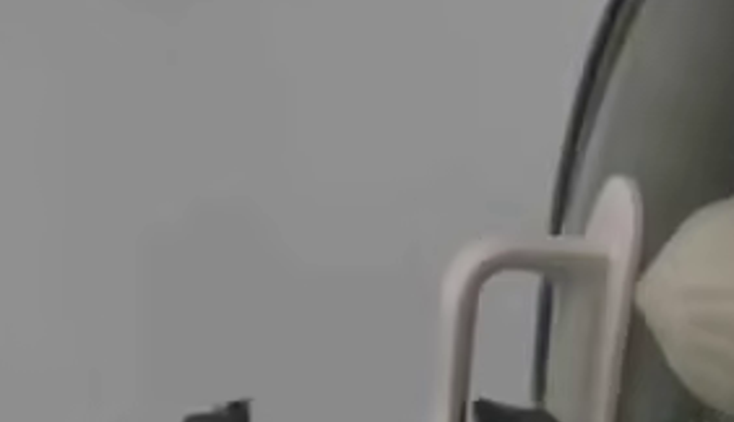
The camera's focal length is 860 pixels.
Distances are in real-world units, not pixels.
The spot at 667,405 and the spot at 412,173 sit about 24.9 cm from each other.
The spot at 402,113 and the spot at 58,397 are 30.2 cm apart.
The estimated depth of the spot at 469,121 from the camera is 55.1 cm.
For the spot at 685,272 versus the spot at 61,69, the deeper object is the spot at 61,69.
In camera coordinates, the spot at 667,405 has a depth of 35.1 cm.
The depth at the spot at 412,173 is 55.7 cm.
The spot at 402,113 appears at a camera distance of 54.9 cm.
